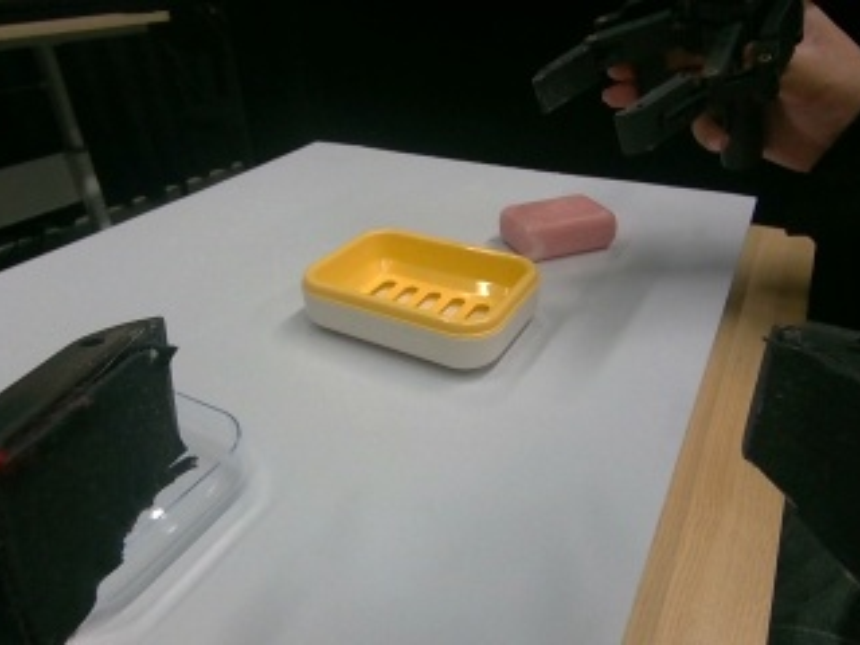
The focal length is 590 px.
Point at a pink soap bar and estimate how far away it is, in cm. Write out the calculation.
Pixel: (554, 227)
Opposite edges: (504, 236), (613, 217)
Apparent size = √((613 - 504)² + (236 - 217)²) = 111 px
Real size ≈ 8.2 cm
Distance from the camera = focal length · real size / apparent size = 590 · 8.2 / 111 = 43.6 cm
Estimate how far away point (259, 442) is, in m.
0.286
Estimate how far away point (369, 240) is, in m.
0.405
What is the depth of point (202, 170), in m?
2.095
